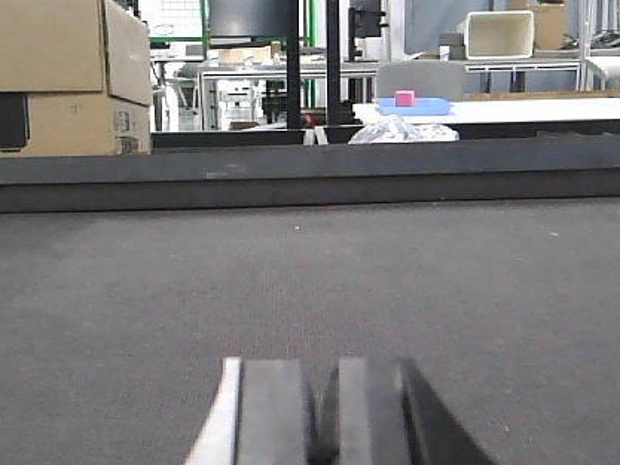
- Not the pixel distance, the real one: how far is pixel column 585, row 330 from pixel column 318, row 176?
- Pixel column 585, row 330 and pixel column 318, row 176 sit about 49 cm from each other.
- Looking at this photo, what's the depth of pixel column 85, row 207?
- The camera sees pixel column 85, row 207 at a depth of 102 cm.
- depth from camera for pixel column 585, row 330
- Relative to the camera, pixel column 585, row 330 sits at a depth of 59 cm.
- Less than 40 cm between the lens and pixel column 40, row 198? Answer yes or no.
- no
